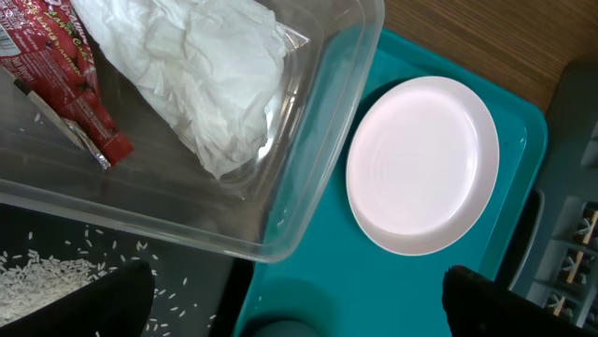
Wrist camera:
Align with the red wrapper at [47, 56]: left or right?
left
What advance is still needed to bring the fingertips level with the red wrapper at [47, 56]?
13.4cm
